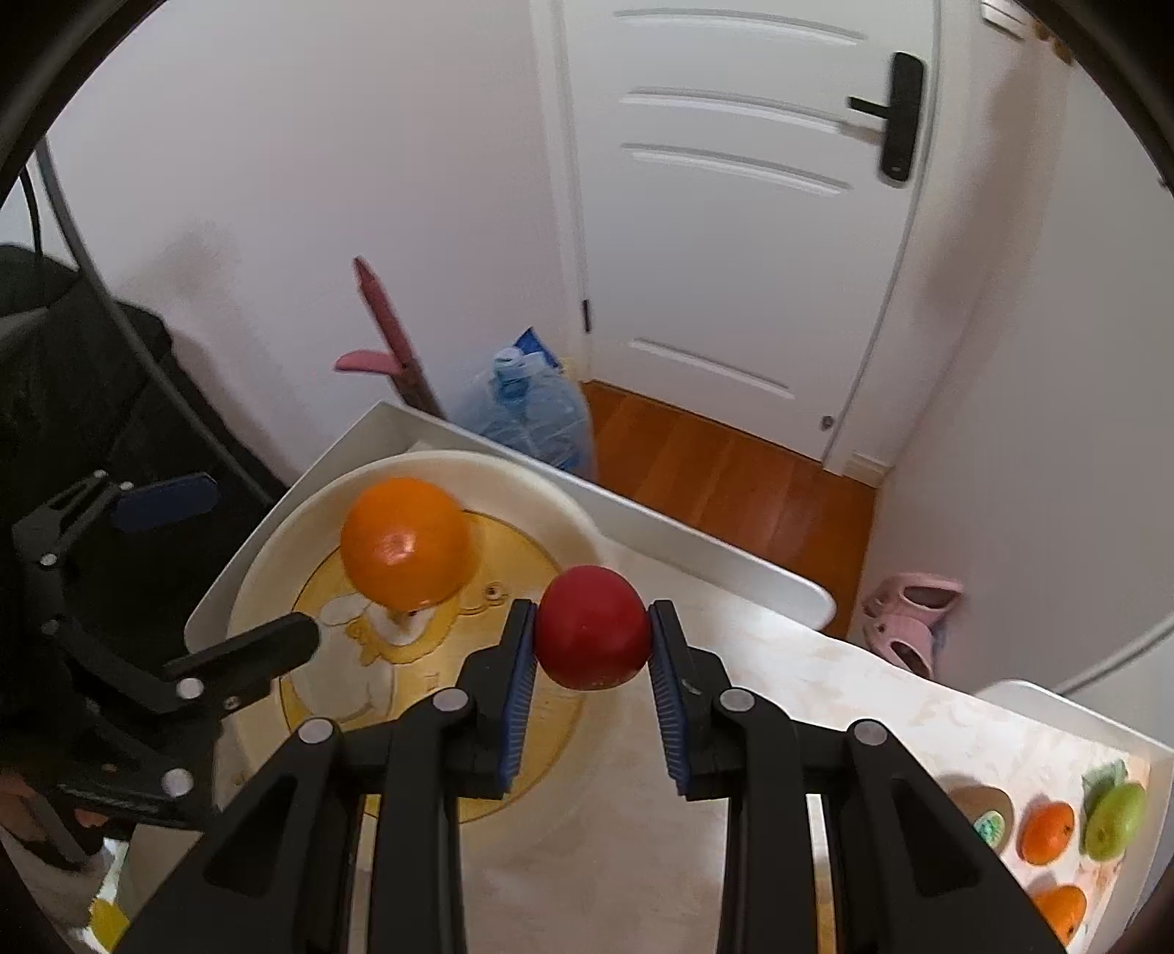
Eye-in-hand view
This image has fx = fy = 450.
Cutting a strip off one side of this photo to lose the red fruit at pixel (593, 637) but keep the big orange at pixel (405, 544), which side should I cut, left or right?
right

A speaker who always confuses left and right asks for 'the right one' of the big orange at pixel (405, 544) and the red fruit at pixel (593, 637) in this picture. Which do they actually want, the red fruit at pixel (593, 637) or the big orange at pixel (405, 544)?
the big orange

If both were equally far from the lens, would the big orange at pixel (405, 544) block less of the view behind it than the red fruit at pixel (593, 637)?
no

